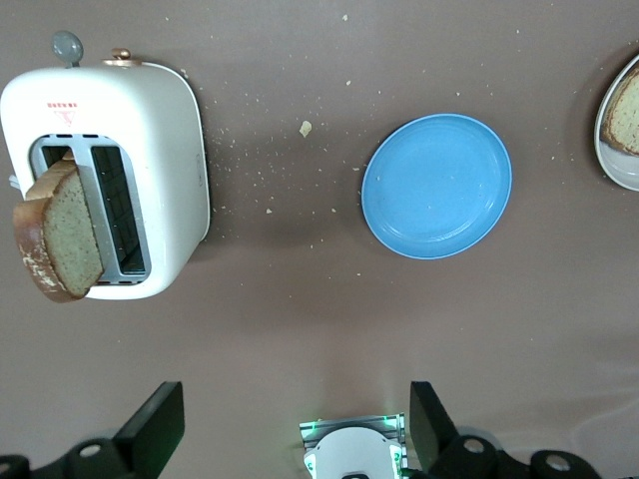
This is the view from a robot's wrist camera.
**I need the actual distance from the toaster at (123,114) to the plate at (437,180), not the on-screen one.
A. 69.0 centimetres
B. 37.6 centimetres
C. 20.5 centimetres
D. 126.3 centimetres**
B

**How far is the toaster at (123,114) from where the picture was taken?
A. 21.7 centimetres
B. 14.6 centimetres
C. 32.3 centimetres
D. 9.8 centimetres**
C

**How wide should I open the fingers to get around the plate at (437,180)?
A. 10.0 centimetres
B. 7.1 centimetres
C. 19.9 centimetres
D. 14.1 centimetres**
C

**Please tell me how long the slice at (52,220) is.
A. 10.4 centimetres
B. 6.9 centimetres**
A

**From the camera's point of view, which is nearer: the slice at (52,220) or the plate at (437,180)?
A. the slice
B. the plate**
A

